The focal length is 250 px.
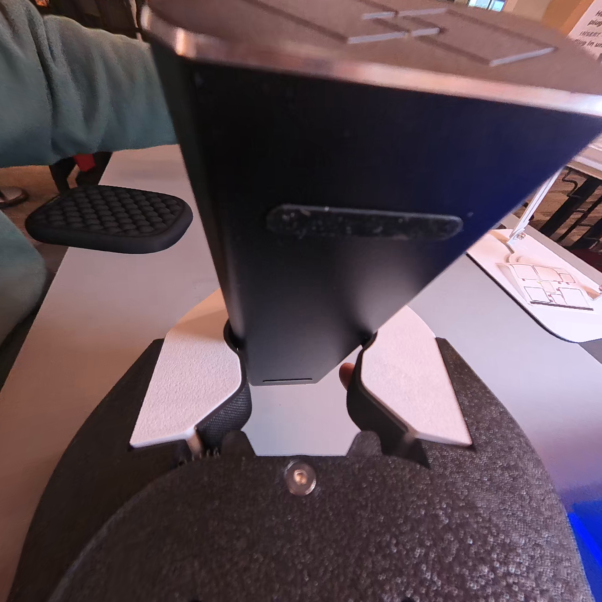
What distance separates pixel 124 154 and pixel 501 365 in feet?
2.26

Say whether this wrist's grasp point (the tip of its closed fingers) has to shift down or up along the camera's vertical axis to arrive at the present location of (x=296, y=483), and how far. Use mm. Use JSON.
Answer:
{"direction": "down", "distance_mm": 46}

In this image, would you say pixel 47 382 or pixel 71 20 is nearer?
pixel 47 382

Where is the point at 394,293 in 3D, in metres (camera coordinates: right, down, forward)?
(0.025, -0.002, 0.066)

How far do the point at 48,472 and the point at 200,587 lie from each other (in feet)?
0.68

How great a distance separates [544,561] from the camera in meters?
0.04

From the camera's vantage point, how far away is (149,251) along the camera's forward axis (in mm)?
312

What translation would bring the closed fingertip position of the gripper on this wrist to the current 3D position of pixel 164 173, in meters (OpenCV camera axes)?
(-0.246, -0.221, 0.311)

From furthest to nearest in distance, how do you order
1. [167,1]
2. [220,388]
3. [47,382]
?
[47,382], [220,388], [167,1]

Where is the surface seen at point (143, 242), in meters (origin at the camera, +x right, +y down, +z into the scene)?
(-0.190, -0.070, 0.304)

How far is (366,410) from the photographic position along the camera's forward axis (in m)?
0.07

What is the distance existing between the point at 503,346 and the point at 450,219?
31.5 centimetres

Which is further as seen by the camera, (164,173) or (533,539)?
(164,173)

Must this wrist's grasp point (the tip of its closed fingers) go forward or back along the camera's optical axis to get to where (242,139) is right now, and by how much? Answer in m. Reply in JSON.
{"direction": "back", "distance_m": 0.111}

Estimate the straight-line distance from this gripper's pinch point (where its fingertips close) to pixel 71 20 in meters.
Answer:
0.39

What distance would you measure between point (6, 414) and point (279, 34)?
28.5cm

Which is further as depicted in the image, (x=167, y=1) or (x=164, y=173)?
(x=164, y=173)

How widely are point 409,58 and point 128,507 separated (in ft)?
0.27

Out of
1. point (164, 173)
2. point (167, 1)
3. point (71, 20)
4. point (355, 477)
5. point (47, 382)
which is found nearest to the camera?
point (167, 1)

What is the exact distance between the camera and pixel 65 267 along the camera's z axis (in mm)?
282

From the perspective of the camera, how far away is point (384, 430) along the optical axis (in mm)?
67

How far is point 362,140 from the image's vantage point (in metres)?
0.03

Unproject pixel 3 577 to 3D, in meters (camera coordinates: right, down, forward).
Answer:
(-0.158, 0.147, 0.134)

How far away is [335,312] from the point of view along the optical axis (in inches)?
2.87

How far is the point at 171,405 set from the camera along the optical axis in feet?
0.22

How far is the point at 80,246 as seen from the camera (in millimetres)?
304

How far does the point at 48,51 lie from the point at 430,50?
15.70 inches
